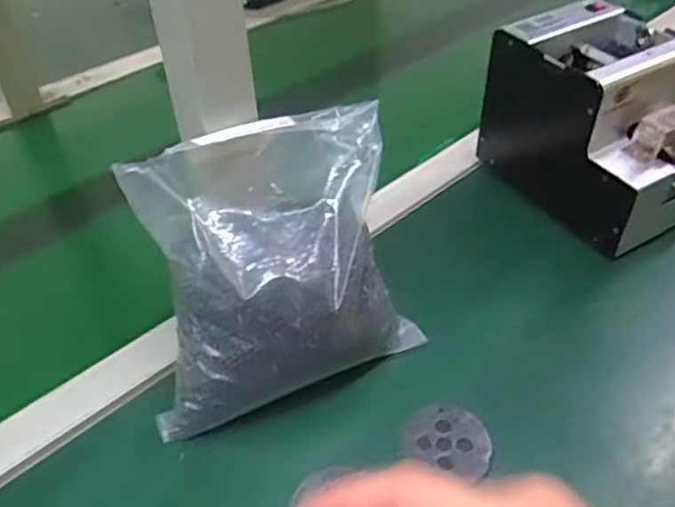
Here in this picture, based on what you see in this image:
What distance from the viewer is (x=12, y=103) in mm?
763

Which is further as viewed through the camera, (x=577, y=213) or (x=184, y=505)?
(x=577, y=213)

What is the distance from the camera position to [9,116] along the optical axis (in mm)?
771

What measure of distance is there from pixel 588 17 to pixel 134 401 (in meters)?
0.499

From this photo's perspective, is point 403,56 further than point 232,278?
Yes

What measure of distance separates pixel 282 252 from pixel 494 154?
0.981 ft

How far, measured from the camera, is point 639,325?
51.2 cm

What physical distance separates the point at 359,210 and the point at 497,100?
236 mm

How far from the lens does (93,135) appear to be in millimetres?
842

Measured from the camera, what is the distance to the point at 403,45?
4.034 feet

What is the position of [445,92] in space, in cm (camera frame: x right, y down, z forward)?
(20.8, -31.0, 125.8)

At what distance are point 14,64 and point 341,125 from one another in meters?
0.483

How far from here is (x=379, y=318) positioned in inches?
18.48

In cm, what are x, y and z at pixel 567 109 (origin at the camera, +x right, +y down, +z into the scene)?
(19.1, -11.9, 53.8)

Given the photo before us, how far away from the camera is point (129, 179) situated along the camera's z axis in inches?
15.68

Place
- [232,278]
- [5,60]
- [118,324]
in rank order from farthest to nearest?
[118,324] → [5,60] → [232,278]

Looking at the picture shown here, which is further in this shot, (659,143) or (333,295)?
(659,143)

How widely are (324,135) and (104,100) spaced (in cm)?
48.6

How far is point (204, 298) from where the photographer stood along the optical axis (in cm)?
40.9

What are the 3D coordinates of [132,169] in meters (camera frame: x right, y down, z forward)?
(-0.123, -0.051, 0.397)

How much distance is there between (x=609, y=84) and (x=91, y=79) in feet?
2.037

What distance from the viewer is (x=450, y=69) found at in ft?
4.066

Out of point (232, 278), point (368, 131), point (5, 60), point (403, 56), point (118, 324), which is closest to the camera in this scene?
point (232, 278)
